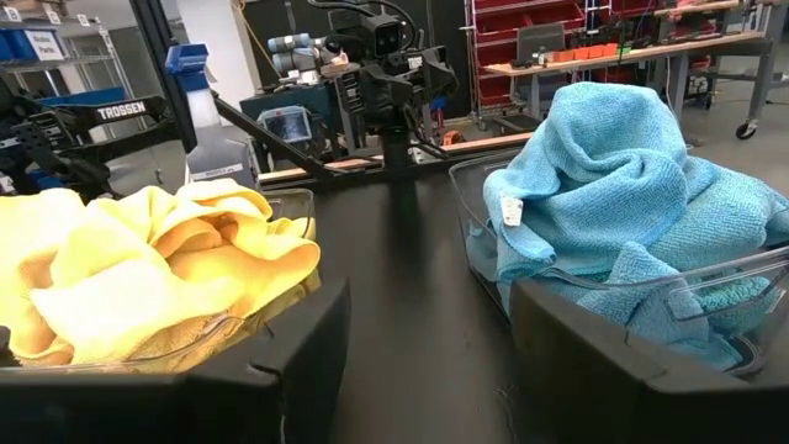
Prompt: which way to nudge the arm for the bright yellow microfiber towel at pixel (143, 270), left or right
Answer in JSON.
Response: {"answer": "left"}

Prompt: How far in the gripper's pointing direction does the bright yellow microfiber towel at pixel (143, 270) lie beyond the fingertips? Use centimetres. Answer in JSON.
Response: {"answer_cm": 12.6}

